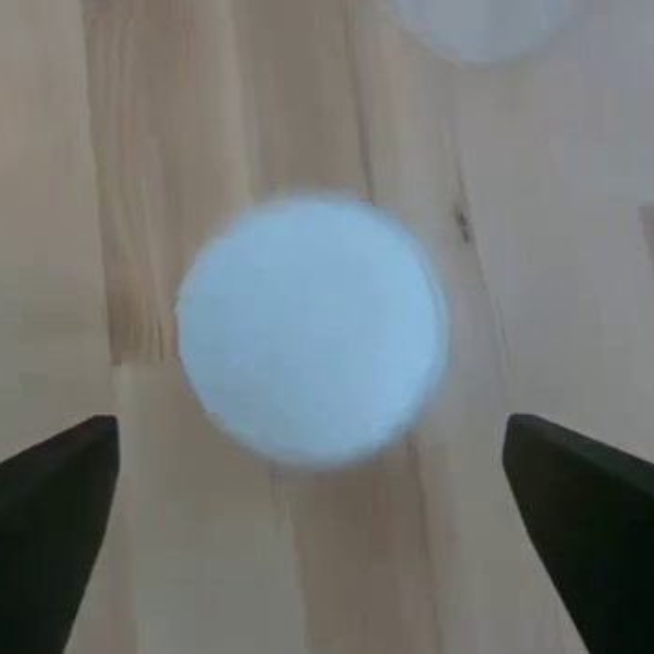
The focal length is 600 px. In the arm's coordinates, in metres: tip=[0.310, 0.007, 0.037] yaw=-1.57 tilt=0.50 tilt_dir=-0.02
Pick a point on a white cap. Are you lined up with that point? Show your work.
White cap: at (310, 306)
Going straight down, the gripper lands at: (314, 436)
Offset right in the image ≈ -0.002 m
Offset up in the image ≈ 0.021 m
Image right, in the arm's axes = (cos(yaw), sin(yaw)) = (cos(-1.57), sin(-1.57)) = (0.001, -1.000)
Image up, in the arm's axes = (-sin(yaw), cos(yaw)) = (1.000, 0.001)
Move = offset right · image right + offset up · image up = -0.002 · (0.001, -1.000) + 0.021 · (1.000, 0.001) = (0.021, 0.002) m
New position = tip + move = (0.310, 0.007) + (0.021, 0.002) = (0.331, 0.009) m
Length of the move = √(0.021² + 0.002²) = 0.021 m
Lined up (within 0.02 m)? 0.021 ≥ 0.02, so no
